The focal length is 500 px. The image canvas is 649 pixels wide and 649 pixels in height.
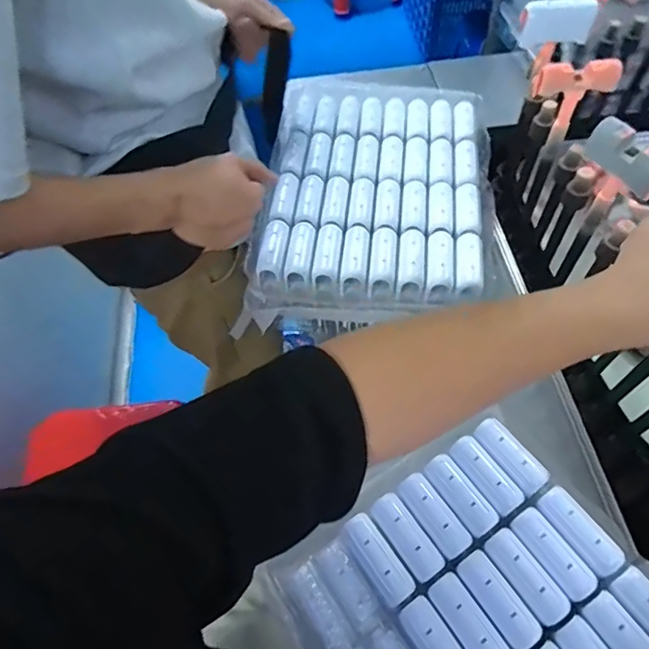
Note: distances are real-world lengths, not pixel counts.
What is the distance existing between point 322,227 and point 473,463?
1.019 ft

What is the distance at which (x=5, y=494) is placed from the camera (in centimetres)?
22.7

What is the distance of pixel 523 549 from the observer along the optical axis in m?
0.429

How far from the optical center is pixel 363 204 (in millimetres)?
609

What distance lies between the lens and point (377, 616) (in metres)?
0.437

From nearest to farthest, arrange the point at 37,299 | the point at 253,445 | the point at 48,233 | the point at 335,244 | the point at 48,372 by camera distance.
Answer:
the point at 253,445 < the point at 48,233 < the point at 335,244 < the point at 37,299 < the point at 48,372

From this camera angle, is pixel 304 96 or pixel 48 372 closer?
pixel 304 96

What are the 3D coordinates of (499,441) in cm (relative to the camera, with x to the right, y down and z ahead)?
(16.7, 11.2, 47.5)

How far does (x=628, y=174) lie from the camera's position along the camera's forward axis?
0.441m

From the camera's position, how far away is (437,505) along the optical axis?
45.1cm

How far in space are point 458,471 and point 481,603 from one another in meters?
0.108

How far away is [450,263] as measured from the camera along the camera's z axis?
0.558 meters

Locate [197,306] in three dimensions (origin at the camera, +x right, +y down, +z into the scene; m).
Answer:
(-0.173, -0.025, 0.680)

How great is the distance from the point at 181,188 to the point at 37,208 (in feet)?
0.389

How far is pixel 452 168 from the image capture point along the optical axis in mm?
634

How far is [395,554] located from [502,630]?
9.9 cm

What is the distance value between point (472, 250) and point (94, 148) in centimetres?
40.7

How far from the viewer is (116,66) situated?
0.411 metres

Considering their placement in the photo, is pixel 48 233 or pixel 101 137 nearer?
pixel 48 233

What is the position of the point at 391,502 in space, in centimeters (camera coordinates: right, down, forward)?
(6.0, 16.1, 45.1)

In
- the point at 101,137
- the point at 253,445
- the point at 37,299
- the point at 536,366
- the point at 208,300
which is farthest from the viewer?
the point at 37,299

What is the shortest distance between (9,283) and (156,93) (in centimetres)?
46.0
